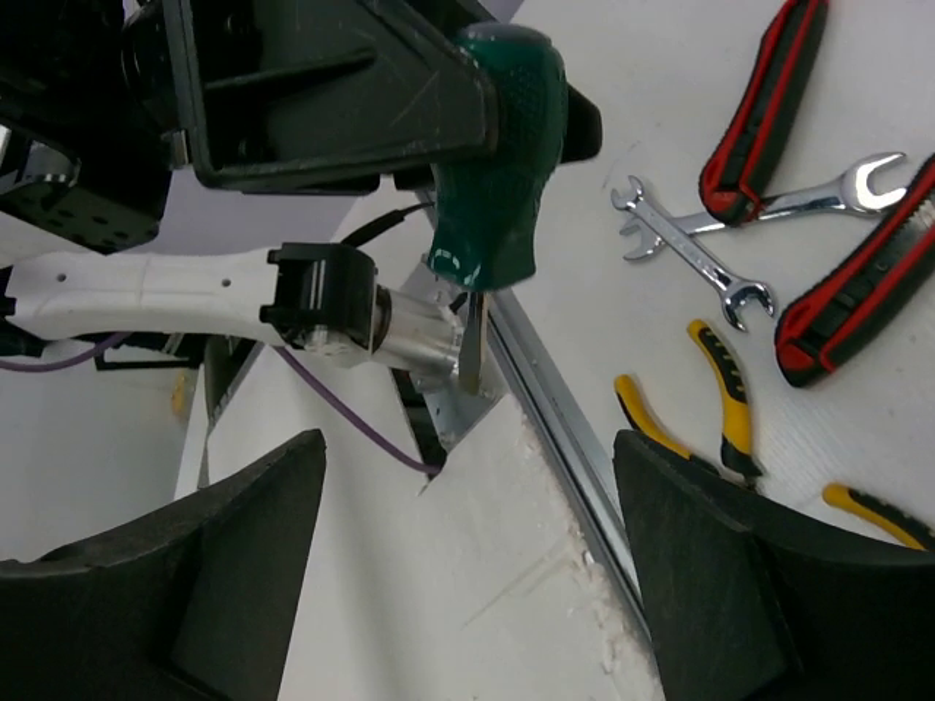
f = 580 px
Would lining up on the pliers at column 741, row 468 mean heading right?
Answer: Yep.
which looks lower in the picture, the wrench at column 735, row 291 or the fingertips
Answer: The fingertips.
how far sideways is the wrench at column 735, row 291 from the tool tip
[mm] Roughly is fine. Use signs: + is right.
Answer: +156
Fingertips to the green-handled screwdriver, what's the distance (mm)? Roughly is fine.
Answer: 63
